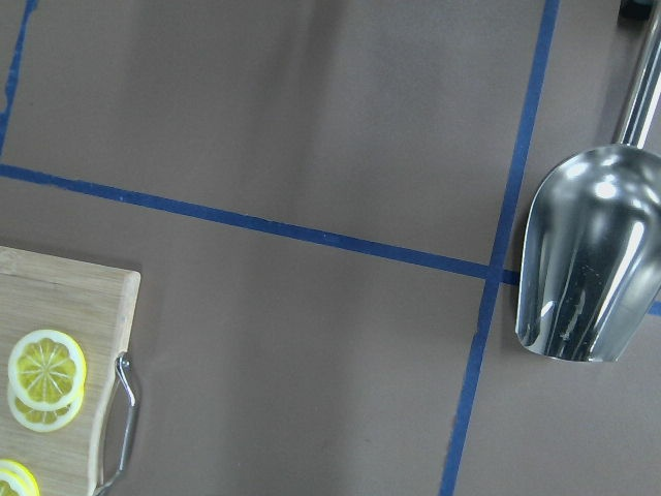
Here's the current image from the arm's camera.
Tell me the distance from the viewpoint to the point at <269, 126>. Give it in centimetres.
Approximately 36.5 centimetres

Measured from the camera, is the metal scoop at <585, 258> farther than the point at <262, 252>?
No

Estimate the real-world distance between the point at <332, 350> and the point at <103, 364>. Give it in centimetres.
Approximately 16.9 centimetres

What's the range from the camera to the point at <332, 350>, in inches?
Approximately 14.0 inches

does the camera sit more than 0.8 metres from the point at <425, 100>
No

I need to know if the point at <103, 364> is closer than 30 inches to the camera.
Yes

